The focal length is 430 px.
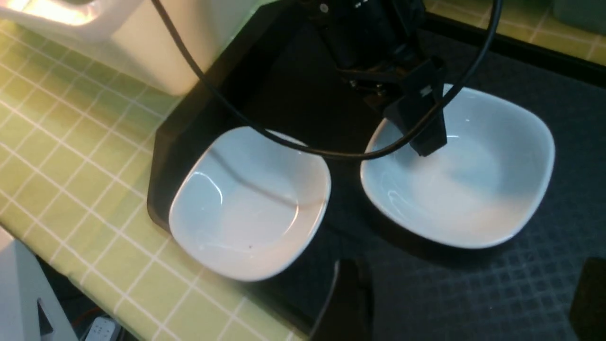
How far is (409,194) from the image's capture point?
33.9cm

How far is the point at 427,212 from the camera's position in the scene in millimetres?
329

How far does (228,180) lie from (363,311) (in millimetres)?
316

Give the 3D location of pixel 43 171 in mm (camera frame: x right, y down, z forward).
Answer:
(-280, -8, 452)

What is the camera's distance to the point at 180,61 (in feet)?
1.344

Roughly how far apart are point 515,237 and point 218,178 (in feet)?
0.816

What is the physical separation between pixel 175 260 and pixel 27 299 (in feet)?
0.609

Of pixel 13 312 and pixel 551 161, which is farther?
pixel 13 312

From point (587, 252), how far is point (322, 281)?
184 millimetres

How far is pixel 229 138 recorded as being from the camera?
390mm

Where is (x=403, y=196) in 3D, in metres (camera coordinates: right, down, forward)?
(0.073, 0.014, 0.340)

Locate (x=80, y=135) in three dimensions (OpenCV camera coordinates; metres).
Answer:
(-0.244, -0.046, 0.458)

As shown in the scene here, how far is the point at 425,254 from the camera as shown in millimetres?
320

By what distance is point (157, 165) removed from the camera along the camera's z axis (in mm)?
395

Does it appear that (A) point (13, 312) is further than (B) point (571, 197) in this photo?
Yes

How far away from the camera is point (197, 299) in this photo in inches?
14.15

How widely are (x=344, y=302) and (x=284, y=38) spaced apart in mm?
382

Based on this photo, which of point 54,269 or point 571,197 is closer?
point 571,197

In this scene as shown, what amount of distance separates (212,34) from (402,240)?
27.4 cm

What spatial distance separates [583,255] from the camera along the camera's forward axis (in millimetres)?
288

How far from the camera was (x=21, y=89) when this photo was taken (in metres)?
0.514
